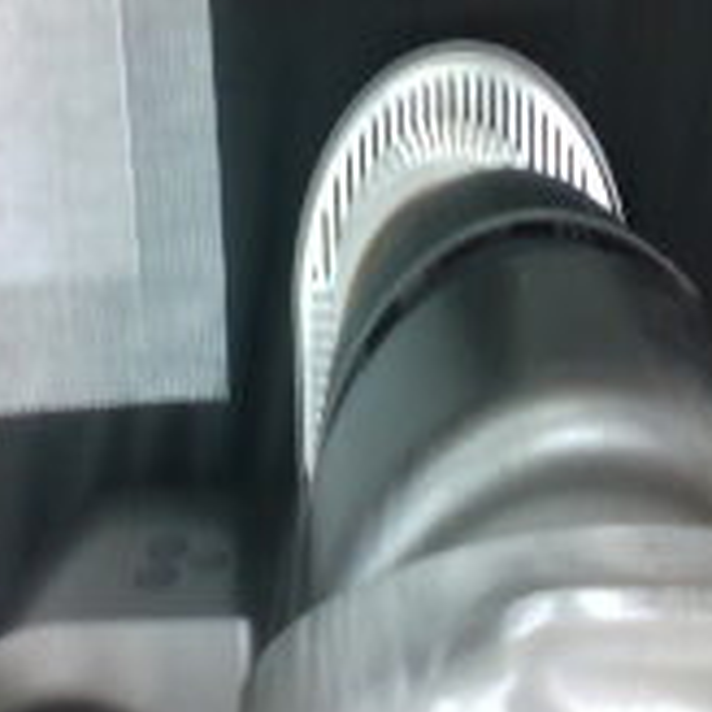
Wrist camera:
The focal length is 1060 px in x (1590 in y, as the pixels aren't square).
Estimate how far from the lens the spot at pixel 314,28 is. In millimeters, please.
485

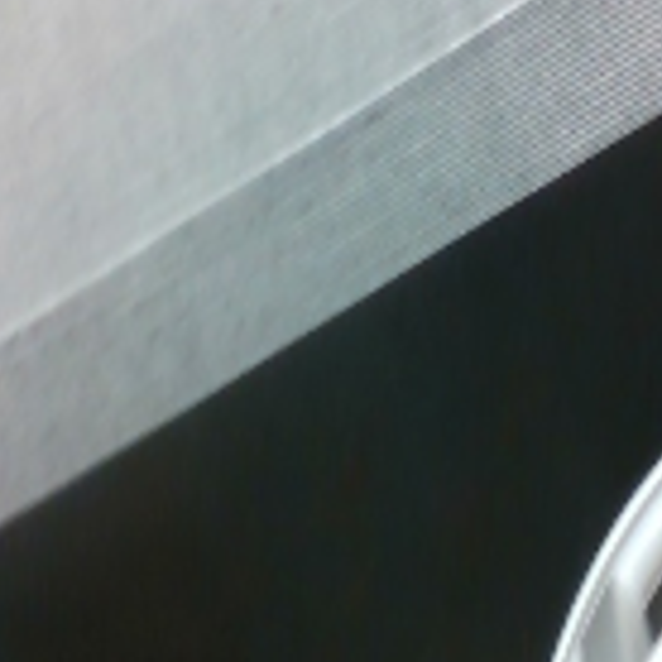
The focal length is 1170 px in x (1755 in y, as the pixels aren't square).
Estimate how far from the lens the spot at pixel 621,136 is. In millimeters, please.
411

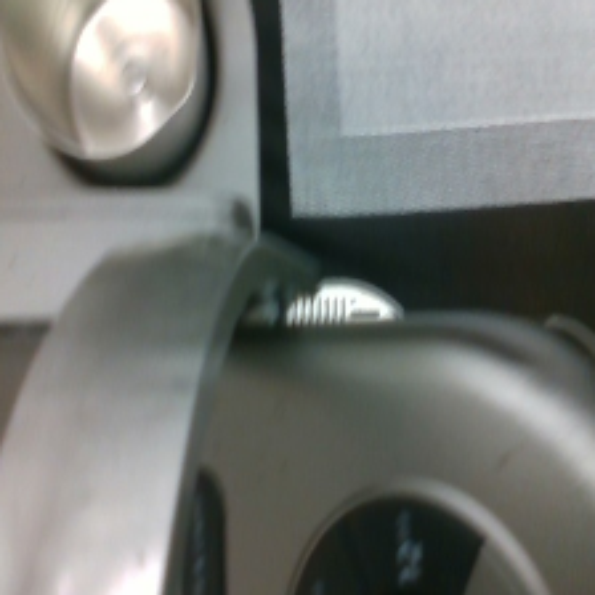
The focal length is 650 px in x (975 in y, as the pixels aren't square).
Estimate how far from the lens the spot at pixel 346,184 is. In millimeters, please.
488

